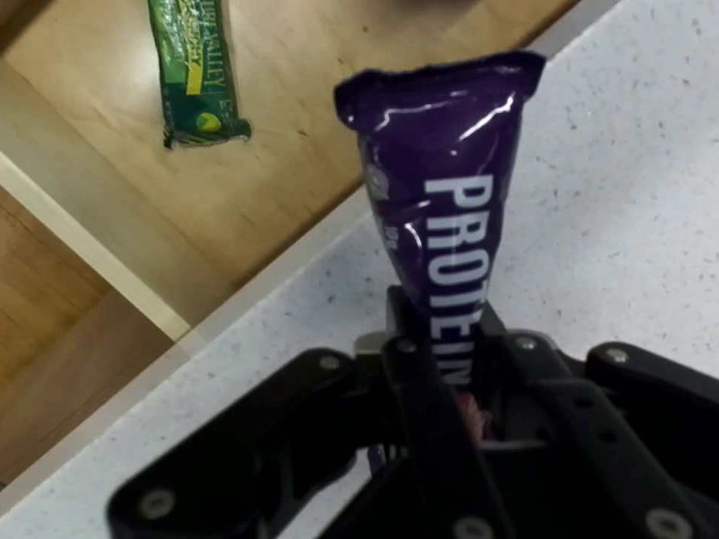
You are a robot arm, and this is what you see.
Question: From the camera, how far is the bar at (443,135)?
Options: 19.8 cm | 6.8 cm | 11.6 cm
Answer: 11.6 cm

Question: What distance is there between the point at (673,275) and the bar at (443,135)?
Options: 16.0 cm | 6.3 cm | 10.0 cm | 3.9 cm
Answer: 16.0 cm

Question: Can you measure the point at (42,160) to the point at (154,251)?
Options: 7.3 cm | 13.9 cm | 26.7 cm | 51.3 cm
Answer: 7.3 cm

